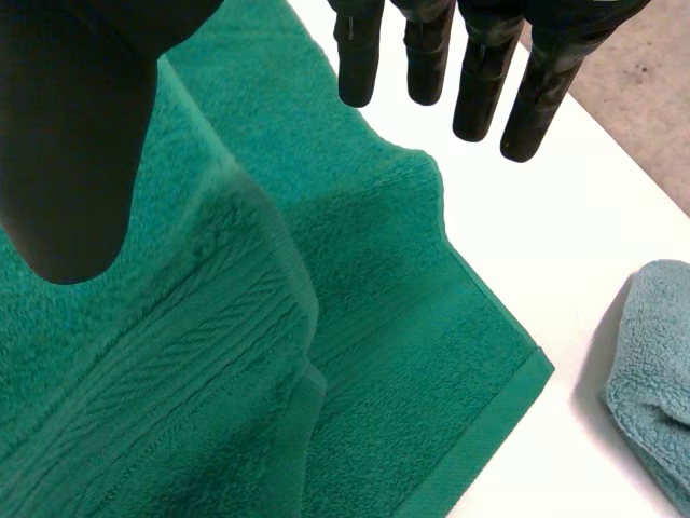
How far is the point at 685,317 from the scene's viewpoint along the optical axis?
26.3 cm

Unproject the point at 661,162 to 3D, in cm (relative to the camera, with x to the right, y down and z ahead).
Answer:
(42.0, -12.2, 55.2)

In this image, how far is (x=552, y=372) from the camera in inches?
10.77

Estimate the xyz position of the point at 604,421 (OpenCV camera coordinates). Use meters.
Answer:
(0.168, 0.106, 0.269)

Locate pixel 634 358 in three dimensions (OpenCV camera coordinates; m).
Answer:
(0.164, 0.058, 0.235)

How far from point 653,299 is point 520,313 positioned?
88mm

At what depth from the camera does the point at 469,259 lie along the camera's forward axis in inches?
12.01

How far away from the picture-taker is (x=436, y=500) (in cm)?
20.1

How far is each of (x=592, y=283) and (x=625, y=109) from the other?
0.35m

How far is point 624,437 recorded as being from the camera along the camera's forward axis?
0.878 feet

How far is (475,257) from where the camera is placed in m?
0.31

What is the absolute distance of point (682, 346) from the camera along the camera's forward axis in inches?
9.37

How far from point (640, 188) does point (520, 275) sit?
0.34m

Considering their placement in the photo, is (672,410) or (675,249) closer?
(672,410)

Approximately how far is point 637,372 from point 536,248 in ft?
0.45

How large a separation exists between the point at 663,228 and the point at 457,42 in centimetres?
32.6

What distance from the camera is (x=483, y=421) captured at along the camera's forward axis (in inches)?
9.11

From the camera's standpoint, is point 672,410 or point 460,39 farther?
point 460,39

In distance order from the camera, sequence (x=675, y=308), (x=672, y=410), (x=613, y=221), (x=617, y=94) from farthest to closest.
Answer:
1. (x=617, y=94)
2. (x=613, y=221)
3. (x=675, y=308)
4. (x=672, y=410)

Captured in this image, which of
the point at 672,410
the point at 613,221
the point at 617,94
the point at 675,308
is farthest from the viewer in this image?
the point at 617,94

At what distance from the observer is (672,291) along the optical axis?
293 millimetres

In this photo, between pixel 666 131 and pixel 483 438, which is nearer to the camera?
pixel 483 438

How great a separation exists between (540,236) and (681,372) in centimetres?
15.7
